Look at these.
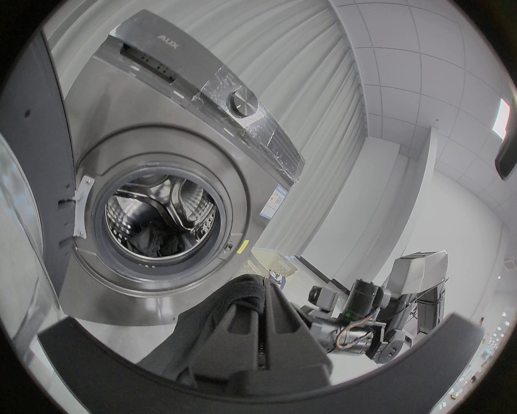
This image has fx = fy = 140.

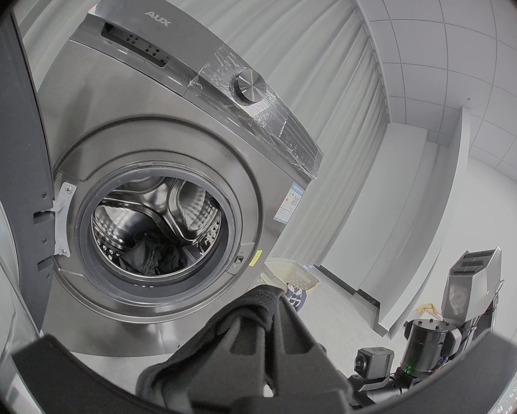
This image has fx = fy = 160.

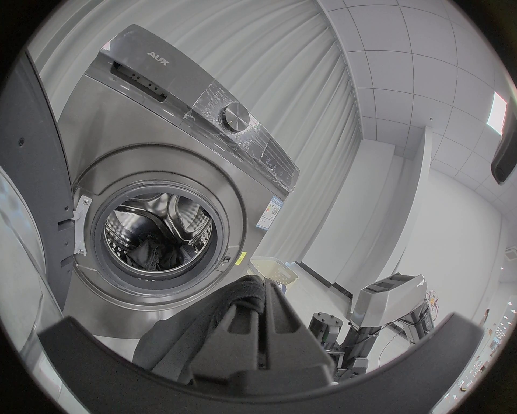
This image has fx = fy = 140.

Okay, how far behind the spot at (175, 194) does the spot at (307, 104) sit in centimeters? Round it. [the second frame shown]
About 48 cm

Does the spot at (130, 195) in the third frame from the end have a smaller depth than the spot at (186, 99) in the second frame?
No

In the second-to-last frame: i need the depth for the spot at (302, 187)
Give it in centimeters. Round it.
About 43 cm

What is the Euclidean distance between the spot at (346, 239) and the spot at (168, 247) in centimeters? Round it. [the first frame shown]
About 251 cm

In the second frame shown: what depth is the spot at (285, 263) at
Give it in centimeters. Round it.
About 97 cm

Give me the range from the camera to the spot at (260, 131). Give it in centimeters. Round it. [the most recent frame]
About 31 cm

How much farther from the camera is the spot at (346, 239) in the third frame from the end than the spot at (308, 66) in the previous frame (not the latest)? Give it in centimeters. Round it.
125 cm

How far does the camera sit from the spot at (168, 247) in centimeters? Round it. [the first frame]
About 45 cm

